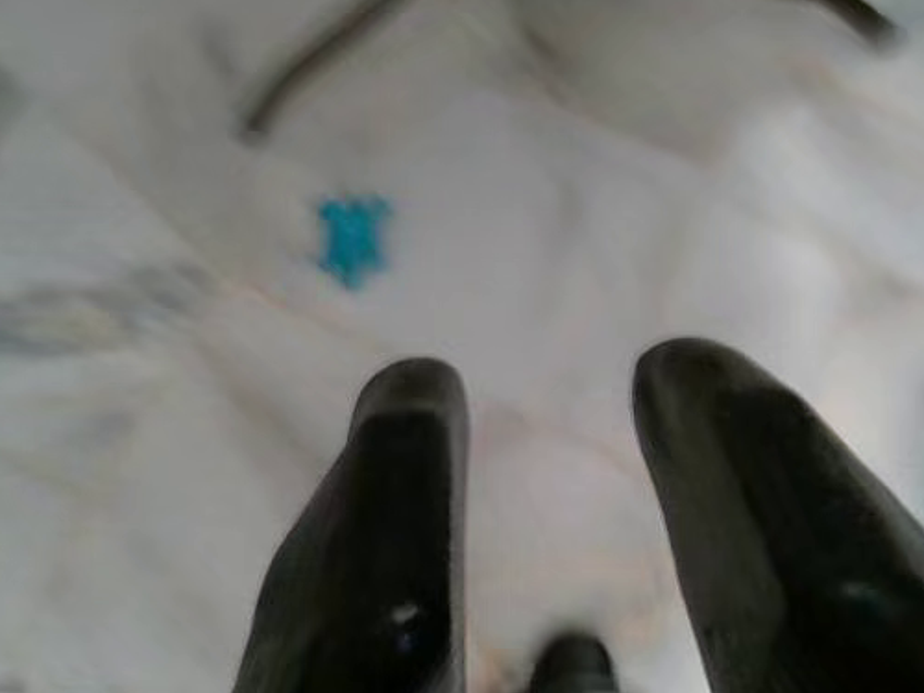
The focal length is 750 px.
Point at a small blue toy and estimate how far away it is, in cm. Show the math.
Position in the image: (355, 220)
Edge pixels: (326, 243), (383, 243)
Size in the image = 383 − 326 = 57 px
True size ≈ 5.5 cm
Depth = focal length × true size / size in the image = 750 × 5.5 / 57 = 72.4 cm
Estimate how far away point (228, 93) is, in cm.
80.8
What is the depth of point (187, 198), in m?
0.784
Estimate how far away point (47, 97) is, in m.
0.837
